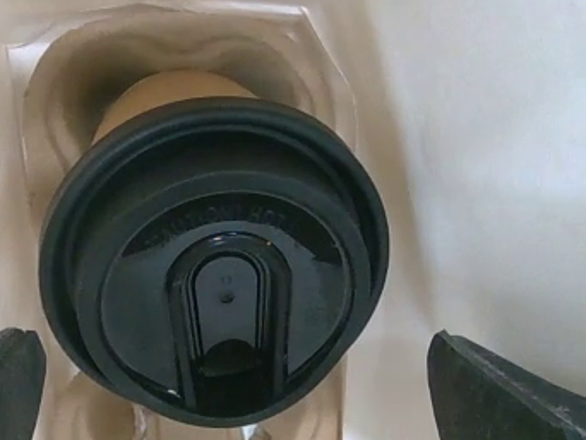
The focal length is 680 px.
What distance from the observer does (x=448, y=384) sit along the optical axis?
0.457 feet

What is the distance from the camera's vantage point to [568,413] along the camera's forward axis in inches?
3.81

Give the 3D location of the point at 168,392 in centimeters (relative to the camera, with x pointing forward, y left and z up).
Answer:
(14.5, 2.7, -3.8)

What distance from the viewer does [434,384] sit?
149 mm

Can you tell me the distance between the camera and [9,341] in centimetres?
13.0

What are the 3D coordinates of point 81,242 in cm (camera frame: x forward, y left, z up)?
(12.5, 4.0, -0.4)

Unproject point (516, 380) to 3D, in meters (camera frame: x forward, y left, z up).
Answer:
(0.112, -0.037, -0.027)

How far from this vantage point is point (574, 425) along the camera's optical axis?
3.62 inches

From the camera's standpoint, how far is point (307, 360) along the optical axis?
0.149m

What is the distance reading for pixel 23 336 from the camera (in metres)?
0.135

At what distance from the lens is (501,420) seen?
11.0 centimetres

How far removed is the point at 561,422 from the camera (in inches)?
3.68
